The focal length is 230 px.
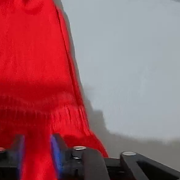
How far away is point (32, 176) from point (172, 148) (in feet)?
0.55

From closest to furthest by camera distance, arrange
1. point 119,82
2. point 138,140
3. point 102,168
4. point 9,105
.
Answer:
point 102,168, point 9,105, point 138,140, point 119,82

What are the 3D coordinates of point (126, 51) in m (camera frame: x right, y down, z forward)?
(0.056, -0.058, 0.341)

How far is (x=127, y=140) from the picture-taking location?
258 mm

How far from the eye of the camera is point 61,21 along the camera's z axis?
0.35m

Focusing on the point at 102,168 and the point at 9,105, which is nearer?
the point at 102,168

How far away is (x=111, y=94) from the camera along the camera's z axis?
0.960ft

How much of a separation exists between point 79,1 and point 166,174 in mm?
383

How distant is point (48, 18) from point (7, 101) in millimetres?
188

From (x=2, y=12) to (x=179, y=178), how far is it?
364 mm

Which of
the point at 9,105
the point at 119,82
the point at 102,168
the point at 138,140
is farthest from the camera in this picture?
the point at 119,82

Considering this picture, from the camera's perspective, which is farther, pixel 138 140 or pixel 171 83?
pixel 171 83

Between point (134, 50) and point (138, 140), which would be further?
point (134, 50)

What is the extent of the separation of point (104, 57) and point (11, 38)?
141 mm

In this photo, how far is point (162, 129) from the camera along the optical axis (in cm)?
27.3

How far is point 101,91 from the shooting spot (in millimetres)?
293

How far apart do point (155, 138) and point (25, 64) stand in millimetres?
192

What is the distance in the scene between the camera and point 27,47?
31.3 cm

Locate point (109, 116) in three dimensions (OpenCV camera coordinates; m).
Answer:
(0.024, 0.031, 0.274)

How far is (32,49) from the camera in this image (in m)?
0.31

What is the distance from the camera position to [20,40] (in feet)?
1.05

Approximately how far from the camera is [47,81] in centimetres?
27.6

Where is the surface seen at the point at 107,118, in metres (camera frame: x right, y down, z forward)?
(0.022, 0.034, 0.272)
